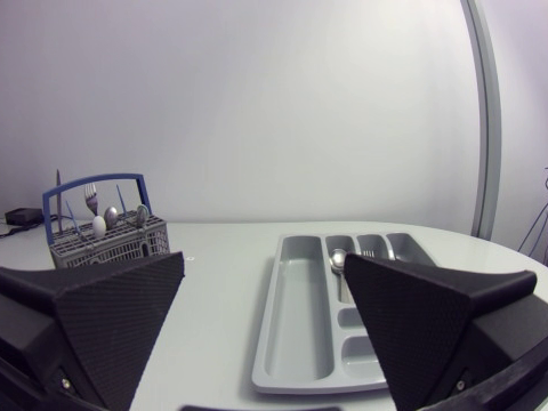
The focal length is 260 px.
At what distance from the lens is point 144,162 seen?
0.800 m

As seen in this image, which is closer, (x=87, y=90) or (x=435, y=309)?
(x=435, y=309)

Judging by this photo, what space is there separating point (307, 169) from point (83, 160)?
33.42 inches

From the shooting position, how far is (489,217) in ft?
1.754

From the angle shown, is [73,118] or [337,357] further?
[73,118]

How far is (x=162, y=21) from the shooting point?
2.175 ft

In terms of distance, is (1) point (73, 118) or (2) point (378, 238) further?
(1) point (73, 118)

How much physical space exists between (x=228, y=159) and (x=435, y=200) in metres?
0.716

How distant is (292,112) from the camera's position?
743mm

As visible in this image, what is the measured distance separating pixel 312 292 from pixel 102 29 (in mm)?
1129

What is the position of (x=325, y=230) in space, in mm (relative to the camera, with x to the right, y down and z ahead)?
(148, 70, 728)

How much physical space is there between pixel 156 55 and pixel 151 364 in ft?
2.839

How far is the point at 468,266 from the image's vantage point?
1.405 ft

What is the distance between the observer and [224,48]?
69.2 cm

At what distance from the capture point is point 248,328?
34.1cm

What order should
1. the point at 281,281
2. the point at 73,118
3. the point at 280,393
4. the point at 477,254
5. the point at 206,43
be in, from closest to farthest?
the point at 280,393 → the point at 281,281 → the point at 477,254 → the point at 206,43 → the point at 73,118

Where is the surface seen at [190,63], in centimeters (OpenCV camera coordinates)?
(-26.6, -45.1, 70.7)

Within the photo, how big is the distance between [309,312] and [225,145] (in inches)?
22.57

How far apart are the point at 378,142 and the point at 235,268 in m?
0.569

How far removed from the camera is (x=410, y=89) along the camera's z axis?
699mm

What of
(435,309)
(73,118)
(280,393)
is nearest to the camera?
(435,309)

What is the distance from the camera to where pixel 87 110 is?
75.5 cm

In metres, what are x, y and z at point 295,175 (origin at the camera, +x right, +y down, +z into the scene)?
(0.065, -0.093, 0.792)
